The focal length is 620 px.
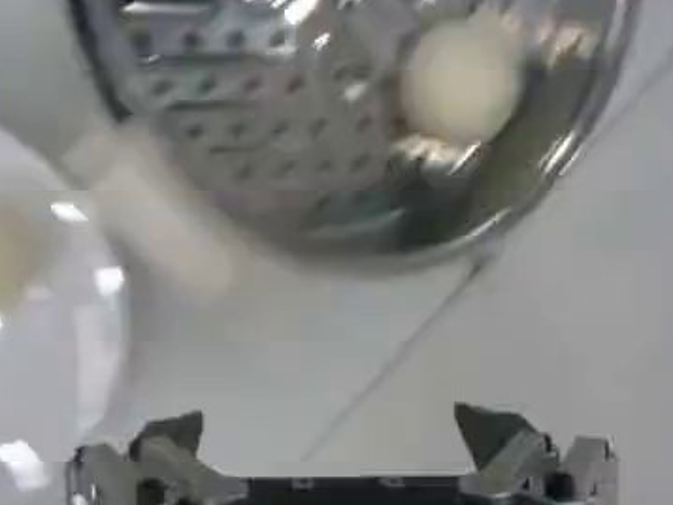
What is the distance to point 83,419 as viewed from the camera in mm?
452

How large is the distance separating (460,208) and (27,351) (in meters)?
0.32

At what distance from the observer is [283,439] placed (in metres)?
0.57

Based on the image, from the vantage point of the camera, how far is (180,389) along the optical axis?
19.96 inches

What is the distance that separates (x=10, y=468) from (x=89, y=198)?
215 millimetres

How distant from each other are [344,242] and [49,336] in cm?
25.5

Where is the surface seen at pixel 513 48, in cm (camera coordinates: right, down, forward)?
(9.8, -11.4, 35.2)

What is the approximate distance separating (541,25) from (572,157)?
95 millimetres

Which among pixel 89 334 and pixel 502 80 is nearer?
pixel 502 80

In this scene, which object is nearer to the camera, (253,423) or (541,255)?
(253,423)

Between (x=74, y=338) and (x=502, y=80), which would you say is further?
(x=74, y=338)

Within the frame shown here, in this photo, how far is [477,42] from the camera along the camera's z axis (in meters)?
0.34

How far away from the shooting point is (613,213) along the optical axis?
68.1cm

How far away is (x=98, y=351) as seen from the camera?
1.461ft

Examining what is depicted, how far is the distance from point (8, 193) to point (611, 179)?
573mm

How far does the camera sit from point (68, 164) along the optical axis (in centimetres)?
42.3

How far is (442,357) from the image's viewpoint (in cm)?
63.9

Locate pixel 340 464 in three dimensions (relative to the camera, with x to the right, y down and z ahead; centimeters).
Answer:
(0.3, 21.2, 60.7)

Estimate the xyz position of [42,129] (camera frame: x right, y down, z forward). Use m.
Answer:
(-0.202, -0.084, 0.412)

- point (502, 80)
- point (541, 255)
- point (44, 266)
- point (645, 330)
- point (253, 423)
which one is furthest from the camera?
point (645, 330)

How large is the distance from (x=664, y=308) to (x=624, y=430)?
162 millimetres

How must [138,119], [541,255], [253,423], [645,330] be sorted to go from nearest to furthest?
[138,119] < [253,423] < [541,255] < [645,330]

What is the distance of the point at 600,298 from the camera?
0.71 meters
